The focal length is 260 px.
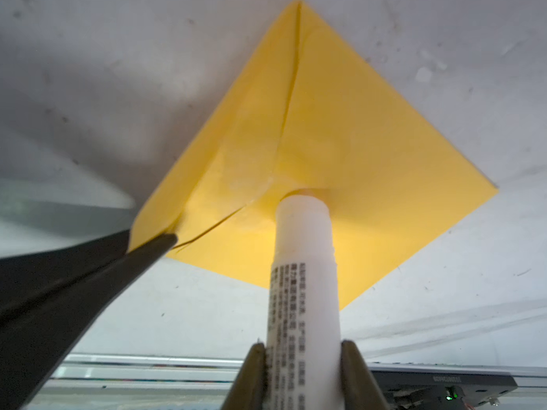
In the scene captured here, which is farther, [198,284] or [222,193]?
[198,284]

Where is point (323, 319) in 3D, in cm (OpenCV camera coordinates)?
(1.6, 3.4, 8.2)

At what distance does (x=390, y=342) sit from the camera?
20.0 cm

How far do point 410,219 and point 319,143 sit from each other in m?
0.060

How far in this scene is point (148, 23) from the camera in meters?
0.074

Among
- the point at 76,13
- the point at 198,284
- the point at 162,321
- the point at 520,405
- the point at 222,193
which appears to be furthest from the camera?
the point at 520,405

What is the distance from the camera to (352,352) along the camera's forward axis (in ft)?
0.265

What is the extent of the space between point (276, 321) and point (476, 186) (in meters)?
0.099

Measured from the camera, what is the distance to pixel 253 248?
13.0 cm

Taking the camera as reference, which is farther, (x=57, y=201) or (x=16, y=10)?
(x=57, y=201)

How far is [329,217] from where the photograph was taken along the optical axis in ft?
0.358

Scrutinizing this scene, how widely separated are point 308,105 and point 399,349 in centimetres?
21.0

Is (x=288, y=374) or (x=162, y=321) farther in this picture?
(x=162, y=321)

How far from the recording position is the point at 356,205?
4.46 inches

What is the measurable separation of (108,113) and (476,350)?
305mm

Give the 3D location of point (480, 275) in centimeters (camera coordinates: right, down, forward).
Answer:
(12.6, 4.0, 14.8)

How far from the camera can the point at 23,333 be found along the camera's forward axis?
69 millimetres

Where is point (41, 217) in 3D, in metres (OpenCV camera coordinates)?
(-0.092, 0.005, 0.116)

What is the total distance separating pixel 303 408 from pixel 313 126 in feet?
0.257

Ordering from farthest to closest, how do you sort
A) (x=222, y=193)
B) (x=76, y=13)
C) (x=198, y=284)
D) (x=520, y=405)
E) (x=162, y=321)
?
(x=520, y=405)
(x=162, y=321)
(x=198, y=284)
(x=222, y=193)
(x=76, y=13)

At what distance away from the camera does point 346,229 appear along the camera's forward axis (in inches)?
4.81

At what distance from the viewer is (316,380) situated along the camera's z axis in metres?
0.073

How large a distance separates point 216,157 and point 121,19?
4.2 centimetres
